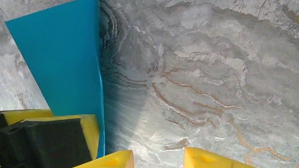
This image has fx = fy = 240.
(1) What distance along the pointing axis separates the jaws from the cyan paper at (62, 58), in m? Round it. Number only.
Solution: 0.13
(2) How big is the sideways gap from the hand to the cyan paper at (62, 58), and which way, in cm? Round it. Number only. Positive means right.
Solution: -9
